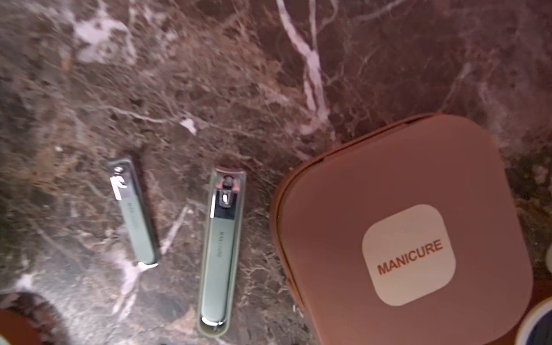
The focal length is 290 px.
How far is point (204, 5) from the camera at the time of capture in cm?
15.4

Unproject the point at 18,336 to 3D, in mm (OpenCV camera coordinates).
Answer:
(-133, 79, 125)

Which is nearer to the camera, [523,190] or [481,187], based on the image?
[481,187]

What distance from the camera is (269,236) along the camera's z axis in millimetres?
163

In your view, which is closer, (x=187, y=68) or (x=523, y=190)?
(x=187, y=68)

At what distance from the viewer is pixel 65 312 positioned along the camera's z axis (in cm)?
14.0

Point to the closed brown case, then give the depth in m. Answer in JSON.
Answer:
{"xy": [402, 255], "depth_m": 0.148}

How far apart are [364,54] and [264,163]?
2.97 inches

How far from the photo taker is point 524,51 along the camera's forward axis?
0.190 m

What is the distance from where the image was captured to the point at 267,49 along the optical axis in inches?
6.35

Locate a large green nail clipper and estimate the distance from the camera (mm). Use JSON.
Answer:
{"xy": [220, 250], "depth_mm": 146}

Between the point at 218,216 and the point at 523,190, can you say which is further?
the point at 523,190

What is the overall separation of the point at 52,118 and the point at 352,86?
0.161m

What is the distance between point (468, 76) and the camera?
0.184m

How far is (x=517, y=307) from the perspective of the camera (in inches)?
6.25

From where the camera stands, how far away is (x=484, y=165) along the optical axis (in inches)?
6.06

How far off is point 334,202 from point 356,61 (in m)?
0.076

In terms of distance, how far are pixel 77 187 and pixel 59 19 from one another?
0.266 ft

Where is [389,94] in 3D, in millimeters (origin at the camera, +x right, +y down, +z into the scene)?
(58, -38, 175)
